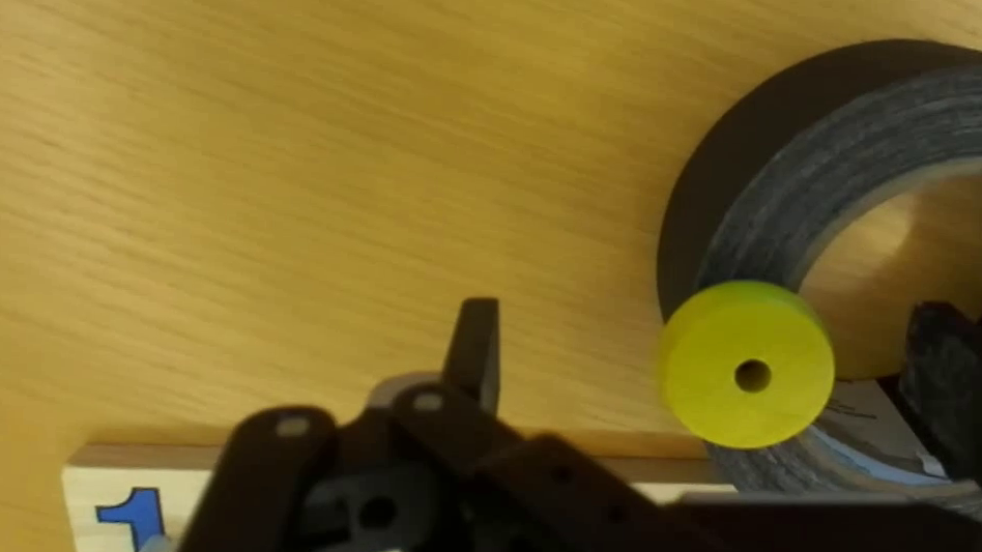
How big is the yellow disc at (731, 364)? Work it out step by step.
Real size ≈ 3.6 cm
Opposite edges: (659, 364), (834, 364)
Size in the image = 834 - 659 = 175 px
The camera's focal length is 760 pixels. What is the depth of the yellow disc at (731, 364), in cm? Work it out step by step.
Depth = focal length * real size / size in the image = 760 * 3.6 / 175 = 15.6 cm
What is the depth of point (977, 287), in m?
0.214
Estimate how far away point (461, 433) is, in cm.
10.7
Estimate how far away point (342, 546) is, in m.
0.112
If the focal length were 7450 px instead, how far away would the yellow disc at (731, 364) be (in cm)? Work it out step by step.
Depth = focal length * real size / size in the image = 7450 * 3.6 / 175 = 153.3 cm
